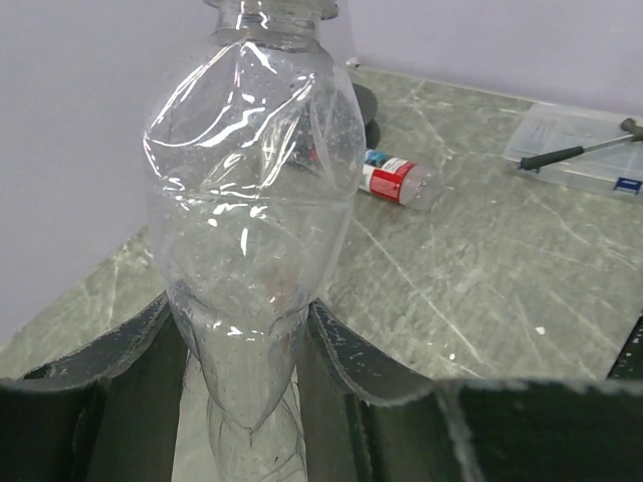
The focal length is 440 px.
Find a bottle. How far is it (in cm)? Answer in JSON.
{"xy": [398, 180], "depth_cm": 65.8}
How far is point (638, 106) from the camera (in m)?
0.714
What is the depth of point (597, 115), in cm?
65.7
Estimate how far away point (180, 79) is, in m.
0.088
